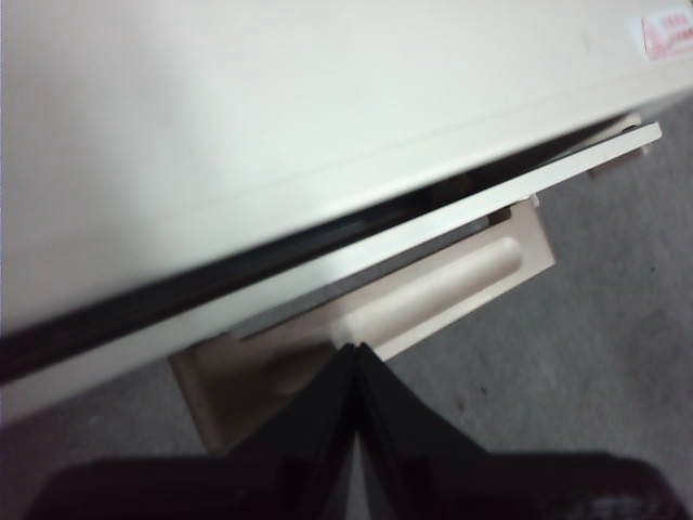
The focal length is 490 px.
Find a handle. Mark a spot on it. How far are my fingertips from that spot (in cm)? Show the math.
Where the fingertips would meet: pixel (358, 378), depth ≈ 12.3 cm
Handle: pixel (433, 294), depth ≈ 13.4 cm
Ahead = object depth − fingertip depth = 13.4 − 12.3 = 1.1 cm
Right of the fingertips ≈ 2.1 cm
Down from the fingertips ≈ -2.1 cm
Total distance = √(ahead² + right² + down²) = √(1.1² + 2.1² + (-2.1)²) = 3.2 cm
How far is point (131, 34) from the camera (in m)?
0.099
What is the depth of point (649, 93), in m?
0.141
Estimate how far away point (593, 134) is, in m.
0.140
